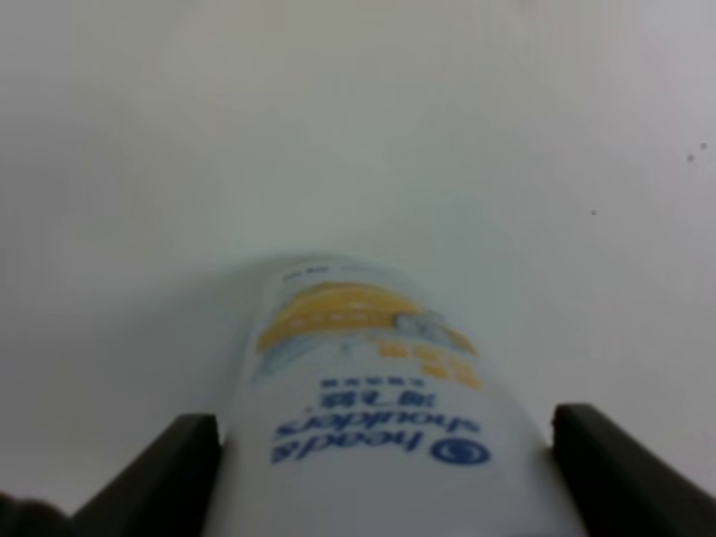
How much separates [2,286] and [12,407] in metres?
0.041

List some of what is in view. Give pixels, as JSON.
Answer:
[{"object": "bottle", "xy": [369, 425]}]

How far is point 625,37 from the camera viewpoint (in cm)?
22.8

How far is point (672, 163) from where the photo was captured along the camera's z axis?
23.1cm

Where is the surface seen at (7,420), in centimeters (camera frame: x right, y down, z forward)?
(-11.7, 4.8, 22.4)

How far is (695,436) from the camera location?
254 mm

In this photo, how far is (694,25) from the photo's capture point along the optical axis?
0.229 metres

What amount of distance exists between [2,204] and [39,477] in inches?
3.62

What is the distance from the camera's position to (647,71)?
230 mm

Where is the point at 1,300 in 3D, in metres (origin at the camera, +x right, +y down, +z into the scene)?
(-0.115, 0.009, 0.217)

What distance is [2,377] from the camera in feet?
0.731

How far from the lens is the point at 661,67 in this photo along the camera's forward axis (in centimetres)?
23.0

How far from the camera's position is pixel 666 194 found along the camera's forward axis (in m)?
0.233
